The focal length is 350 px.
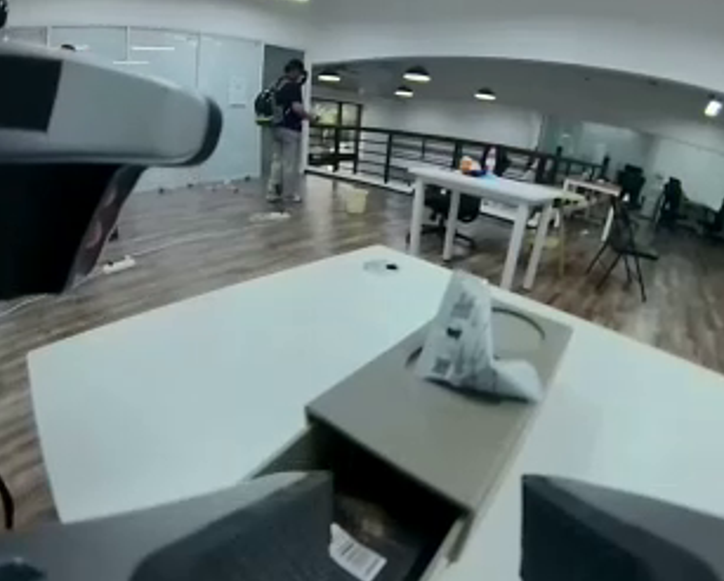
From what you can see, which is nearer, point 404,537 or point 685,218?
point 404,537

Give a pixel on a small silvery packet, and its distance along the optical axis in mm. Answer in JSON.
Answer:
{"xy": [465, 346], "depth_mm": 220}

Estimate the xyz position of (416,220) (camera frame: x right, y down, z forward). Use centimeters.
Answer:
(35.1, -46.2, 231.8)

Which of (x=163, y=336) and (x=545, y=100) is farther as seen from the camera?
(x=545, y=100)

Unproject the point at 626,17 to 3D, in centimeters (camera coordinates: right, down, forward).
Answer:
(263.6, -295.2, 258.9)

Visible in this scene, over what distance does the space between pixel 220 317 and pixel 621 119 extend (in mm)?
6156

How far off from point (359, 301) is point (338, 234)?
2.902m

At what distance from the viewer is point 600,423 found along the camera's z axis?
10.79 inches

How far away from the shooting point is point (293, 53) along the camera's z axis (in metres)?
5.391

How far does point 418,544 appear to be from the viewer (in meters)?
0.162

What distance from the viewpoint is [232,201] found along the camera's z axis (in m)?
4.272

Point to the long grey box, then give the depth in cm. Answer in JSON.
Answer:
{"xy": [428, 412], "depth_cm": 20.1}

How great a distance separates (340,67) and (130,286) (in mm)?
5114

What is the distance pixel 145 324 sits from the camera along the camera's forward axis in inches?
15.77

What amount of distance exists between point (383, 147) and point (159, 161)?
594.5 cm

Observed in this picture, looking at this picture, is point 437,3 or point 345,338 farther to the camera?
point 437,3

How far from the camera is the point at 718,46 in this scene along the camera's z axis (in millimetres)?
2031

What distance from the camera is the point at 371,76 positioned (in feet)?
18.074

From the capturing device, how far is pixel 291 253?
2.842 m

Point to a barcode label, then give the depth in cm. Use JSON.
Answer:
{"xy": [357, 551], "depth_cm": 15.8}
